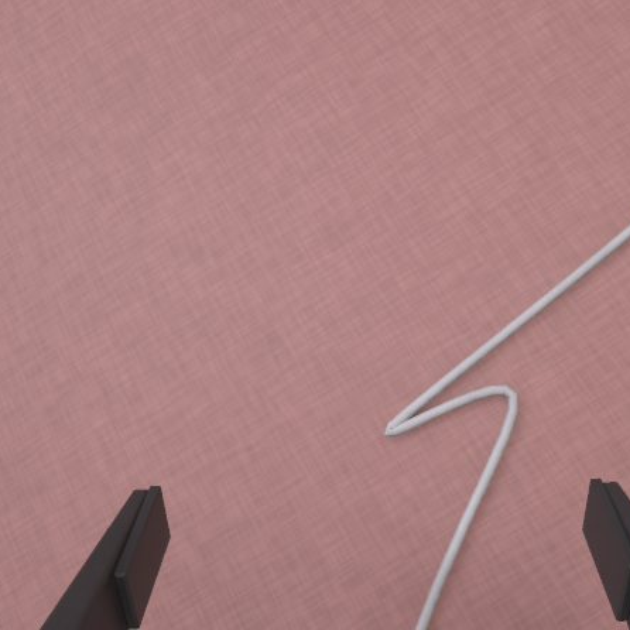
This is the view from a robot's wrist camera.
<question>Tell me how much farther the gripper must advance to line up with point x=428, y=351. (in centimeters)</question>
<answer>8 cm</answer>
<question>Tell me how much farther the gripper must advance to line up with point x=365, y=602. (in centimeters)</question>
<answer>3 cm</answer>
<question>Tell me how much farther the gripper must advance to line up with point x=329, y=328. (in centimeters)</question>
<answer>9 cm</answer>
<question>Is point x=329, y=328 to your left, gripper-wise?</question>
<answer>Yes</answer>
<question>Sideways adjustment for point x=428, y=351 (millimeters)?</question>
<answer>18 mm right</answer>
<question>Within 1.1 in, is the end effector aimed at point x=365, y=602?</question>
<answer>No</answer>
